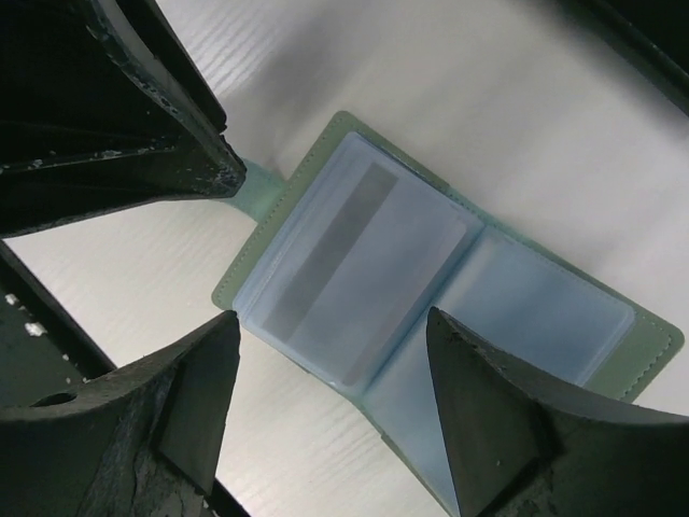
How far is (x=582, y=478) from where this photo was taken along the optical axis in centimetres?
5.7

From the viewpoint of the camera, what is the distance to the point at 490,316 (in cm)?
16.5

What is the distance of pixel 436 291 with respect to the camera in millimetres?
177

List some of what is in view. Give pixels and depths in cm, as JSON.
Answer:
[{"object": "silvery-grey credit card", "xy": [345, 268], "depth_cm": 17.9}]

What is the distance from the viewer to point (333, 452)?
199 mm

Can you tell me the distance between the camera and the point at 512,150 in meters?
0.18

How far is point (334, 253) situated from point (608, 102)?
13.0cm

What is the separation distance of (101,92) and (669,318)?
0.22 metres

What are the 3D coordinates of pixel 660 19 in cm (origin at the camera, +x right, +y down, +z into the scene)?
(10.2, -7.8, 13.5)

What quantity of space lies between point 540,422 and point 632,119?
161mm

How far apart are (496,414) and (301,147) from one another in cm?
13.8

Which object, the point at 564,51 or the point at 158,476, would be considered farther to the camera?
the point at 564,51

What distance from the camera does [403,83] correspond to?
178 mm

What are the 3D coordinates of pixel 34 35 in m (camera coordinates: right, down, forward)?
(-0.060, -0.044, 0.081)

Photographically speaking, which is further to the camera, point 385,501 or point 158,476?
point 385,501

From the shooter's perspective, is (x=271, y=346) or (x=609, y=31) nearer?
(x=609, y=31)

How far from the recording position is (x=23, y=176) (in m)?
0.11

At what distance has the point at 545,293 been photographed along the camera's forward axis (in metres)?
0.15
